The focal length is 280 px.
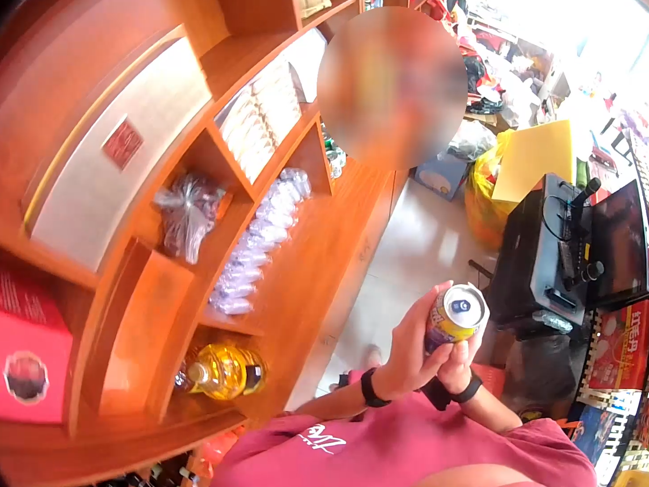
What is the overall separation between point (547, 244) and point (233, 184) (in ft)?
3.237

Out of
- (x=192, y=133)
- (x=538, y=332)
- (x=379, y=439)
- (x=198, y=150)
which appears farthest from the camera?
(x=538, y=332)

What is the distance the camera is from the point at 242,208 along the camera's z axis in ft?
2.011

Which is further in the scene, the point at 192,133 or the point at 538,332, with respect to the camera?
the point at 538,332

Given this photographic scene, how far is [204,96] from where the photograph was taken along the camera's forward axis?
37.4 cm

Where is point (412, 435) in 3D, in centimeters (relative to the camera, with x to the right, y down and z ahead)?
(12.6, 29.3, 32.8)

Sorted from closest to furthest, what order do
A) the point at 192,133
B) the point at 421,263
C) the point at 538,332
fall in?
the point at 192,133
the point at 538,332
the point at 421,263

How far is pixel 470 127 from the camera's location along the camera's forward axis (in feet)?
4.423

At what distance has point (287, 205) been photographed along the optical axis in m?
0.996

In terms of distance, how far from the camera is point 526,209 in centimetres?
91.9

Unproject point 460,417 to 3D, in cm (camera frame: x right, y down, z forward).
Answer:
(22.6, 30.3, 36.1)

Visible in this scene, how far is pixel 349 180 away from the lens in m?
1.106

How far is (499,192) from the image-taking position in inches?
51.45

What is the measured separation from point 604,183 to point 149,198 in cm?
188.5

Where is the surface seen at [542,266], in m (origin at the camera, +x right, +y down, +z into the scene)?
(0.705, 0.071, 0.682)

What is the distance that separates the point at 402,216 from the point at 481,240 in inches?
21.96

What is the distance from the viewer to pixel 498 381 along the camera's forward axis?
992 mm

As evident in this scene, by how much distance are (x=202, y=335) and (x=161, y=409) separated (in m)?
0.419

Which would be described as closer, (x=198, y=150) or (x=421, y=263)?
(x=198, y=150)

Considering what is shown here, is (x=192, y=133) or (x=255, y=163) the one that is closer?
(x=192, y=133)

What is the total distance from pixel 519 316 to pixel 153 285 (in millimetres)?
1050

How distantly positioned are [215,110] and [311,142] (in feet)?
2.078

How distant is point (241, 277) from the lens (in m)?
0.881
